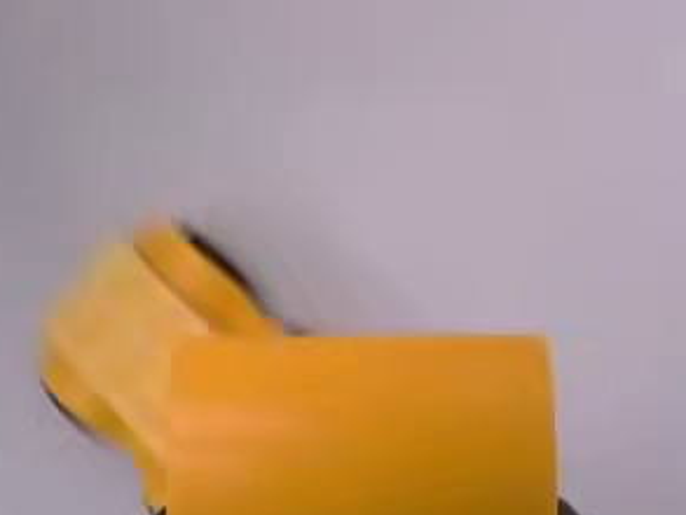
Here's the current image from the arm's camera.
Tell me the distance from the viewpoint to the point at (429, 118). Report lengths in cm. 28.2
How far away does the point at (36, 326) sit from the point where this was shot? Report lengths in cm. 29.6
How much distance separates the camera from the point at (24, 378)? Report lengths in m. 0.292
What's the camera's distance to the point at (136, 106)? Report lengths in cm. 31.2
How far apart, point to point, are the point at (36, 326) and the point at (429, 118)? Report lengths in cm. 14.1
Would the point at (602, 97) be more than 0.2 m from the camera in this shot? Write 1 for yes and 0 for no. 1
